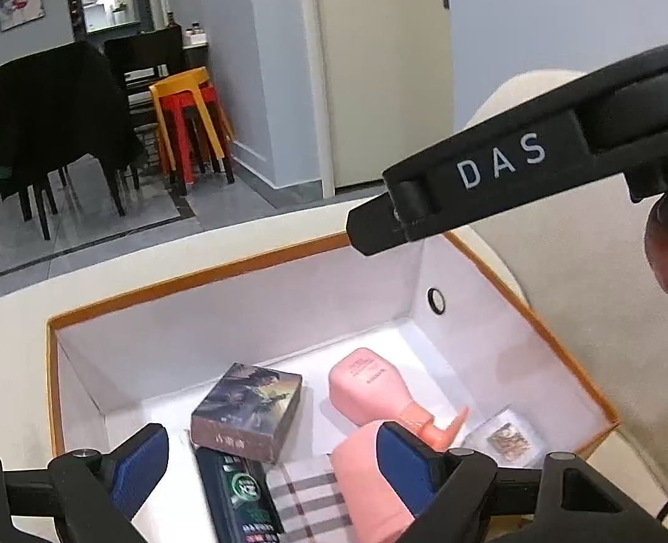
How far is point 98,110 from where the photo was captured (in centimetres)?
167.7

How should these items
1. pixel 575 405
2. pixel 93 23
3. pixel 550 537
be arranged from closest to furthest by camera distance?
pixel 550 537, pixel 575 405, pixel 93 23

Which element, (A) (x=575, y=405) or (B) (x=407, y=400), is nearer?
(A) (x=575, y=405)

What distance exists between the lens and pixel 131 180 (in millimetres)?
2429

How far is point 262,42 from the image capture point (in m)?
1.59

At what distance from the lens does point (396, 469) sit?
12.1 centimetres

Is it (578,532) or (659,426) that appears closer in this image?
(578,532)

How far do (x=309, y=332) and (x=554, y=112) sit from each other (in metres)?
0.30

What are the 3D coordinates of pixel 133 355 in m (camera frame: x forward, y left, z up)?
(0.304, 0.141, -0.059)

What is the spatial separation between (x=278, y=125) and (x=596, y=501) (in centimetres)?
183.5

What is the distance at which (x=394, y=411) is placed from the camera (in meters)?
0.30

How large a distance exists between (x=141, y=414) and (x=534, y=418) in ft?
0.96

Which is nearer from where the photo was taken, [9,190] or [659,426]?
[659,426]

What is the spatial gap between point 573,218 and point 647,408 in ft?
0.64

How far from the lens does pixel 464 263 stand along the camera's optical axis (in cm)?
32.9

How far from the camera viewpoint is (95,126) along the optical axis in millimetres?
1692

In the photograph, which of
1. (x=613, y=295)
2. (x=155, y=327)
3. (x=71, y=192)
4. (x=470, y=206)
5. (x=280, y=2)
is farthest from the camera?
(x=71, y=192)

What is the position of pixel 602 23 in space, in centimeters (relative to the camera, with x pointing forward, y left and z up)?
(49.8, -38.2, 34.9)

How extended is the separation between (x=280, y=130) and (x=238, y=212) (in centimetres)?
39.1

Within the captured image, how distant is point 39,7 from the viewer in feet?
9.86

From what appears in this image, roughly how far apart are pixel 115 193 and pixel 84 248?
13.72 inches

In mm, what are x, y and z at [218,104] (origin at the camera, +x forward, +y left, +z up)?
(2089, 534, 814)

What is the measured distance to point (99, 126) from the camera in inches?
67.04
